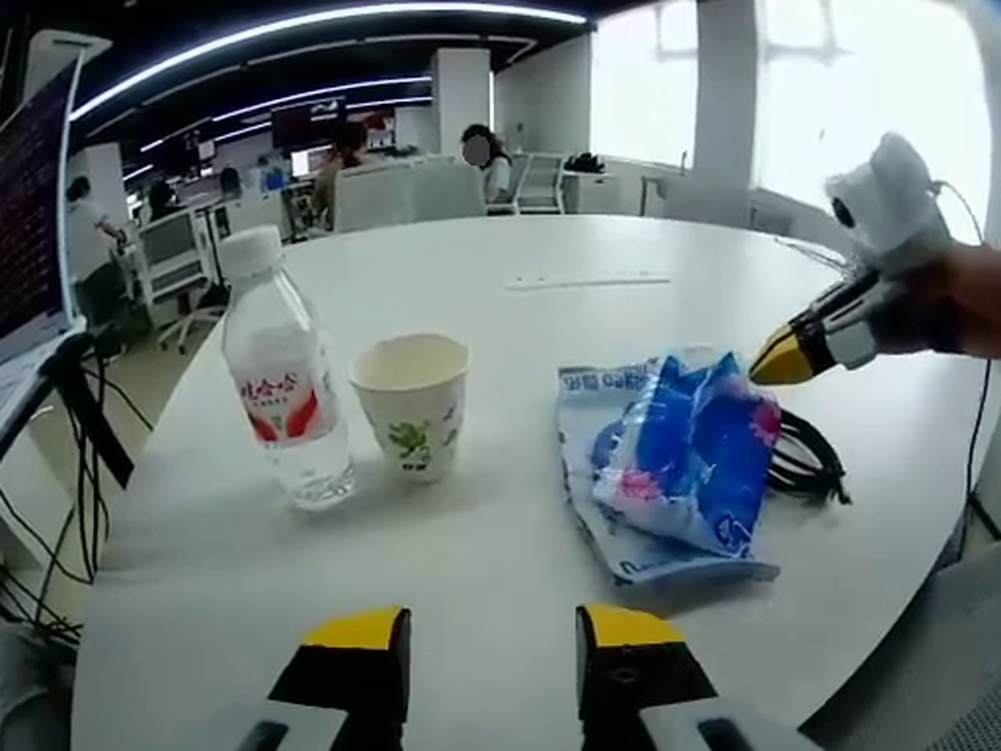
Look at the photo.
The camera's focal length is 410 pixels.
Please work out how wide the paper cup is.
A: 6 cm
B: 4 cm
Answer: A
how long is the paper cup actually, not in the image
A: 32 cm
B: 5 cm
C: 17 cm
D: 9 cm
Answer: D
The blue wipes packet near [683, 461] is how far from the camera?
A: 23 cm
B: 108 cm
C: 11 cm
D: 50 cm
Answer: A
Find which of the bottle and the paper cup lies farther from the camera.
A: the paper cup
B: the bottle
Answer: A
